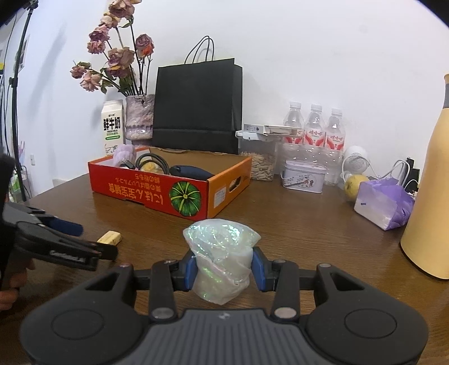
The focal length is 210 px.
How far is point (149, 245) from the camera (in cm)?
26.4
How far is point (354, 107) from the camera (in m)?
0.49
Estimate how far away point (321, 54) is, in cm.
45.5
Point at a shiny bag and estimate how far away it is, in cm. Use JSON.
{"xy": [221, 255], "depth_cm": 12.2}
